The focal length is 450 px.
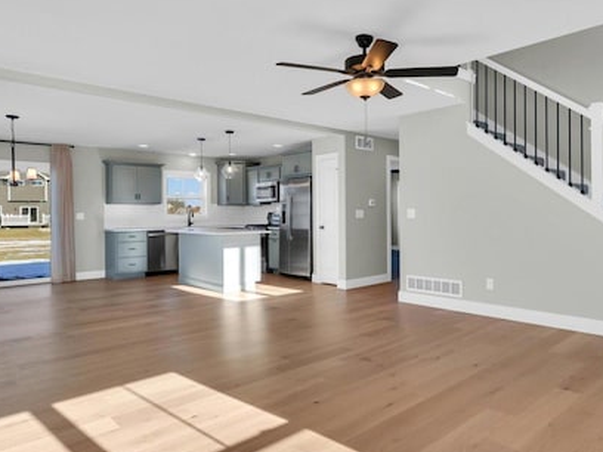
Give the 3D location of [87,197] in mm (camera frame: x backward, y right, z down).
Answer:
(-8963, -3996, -577)

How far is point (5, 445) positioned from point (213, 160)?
332 inches

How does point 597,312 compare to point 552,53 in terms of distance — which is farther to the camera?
point 552,53

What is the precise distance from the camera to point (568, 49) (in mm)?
5258

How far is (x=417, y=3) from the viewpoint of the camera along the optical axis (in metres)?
2.75

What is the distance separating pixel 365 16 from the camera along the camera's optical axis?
296 cm

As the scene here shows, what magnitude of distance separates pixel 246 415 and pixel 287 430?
339mm

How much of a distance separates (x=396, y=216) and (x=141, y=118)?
4855 mm

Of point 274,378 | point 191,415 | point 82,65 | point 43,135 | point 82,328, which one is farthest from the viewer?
point 43,135

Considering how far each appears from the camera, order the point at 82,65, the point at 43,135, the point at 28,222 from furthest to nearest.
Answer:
the point at 28,222, the point at 43,135, the point at 82,65

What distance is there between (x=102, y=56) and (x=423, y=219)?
13.2ft

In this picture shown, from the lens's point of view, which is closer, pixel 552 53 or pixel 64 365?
pixel 64 365

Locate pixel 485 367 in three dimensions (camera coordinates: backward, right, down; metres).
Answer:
(-3.50, 1.47, 1.12)

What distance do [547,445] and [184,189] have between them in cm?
918

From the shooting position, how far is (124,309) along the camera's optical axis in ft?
20.4

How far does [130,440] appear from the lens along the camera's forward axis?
2.64 meters

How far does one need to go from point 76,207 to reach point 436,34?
25.2 feet

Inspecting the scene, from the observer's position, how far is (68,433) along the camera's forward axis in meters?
2.76

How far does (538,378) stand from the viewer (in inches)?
127

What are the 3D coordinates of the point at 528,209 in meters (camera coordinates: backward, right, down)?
(-4.74, 2.53, -0.19)

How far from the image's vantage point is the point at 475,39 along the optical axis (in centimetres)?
333

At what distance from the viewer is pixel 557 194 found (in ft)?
14.8

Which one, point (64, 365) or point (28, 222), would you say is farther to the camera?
point (28, 222)
